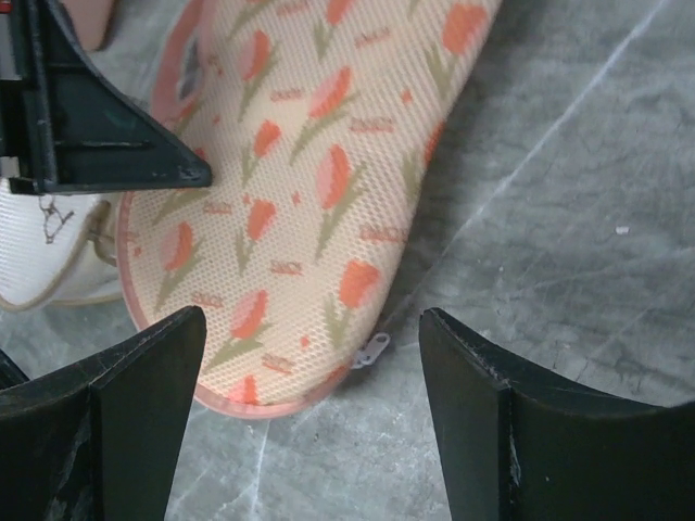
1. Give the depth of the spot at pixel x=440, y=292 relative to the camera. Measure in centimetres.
Approximately 22.2 centimetres.
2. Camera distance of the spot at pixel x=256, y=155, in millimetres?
Maybe 263 millimetres.
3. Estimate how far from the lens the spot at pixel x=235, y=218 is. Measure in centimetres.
Its depth is about 26.1 centimetres.
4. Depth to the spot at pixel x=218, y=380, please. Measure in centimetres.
23.8 centimetres from the camera.
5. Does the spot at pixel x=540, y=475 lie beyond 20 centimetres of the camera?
no
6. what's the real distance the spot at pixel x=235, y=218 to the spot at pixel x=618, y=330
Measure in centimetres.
Approximately 19.1 centimetres.
